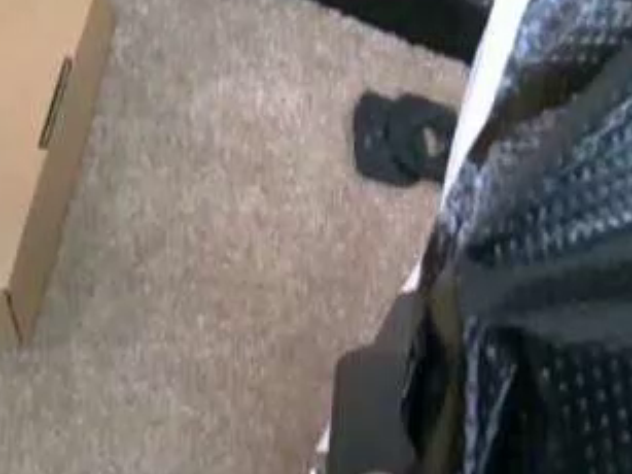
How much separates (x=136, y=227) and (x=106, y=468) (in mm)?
116

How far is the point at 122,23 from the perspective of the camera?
0.485m

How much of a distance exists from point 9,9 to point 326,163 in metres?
0.205

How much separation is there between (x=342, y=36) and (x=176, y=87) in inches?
5.30

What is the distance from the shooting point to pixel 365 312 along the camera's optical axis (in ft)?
1.467

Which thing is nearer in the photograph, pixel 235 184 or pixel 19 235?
pixel 19 235

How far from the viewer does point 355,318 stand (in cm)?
44.3

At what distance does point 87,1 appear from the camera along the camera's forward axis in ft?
1.361

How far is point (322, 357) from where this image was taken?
42.6 centimetres

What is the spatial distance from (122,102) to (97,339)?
127mm

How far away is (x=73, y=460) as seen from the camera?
36.7 cm

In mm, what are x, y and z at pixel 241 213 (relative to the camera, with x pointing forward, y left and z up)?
(453, 47, 11)

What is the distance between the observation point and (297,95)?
1.641 ft

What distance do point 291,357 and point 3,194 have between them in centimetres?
17.2

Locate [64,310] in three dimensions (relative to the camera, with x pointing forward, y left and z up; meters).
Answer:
(0.399, 0.143, -0.033)

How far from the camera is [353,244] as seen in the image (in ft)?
1.527

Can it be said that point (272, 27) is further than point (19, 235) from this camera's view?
Yes

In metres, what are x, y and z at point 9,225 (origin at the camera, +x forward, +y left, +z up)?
(0.353, 0.153, 0.003)

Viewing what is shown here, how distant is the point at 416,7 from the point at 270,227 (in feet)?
0.600

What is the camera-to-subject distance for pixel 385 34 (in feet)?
1.785

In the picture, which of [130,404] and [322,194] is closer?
[130,404]
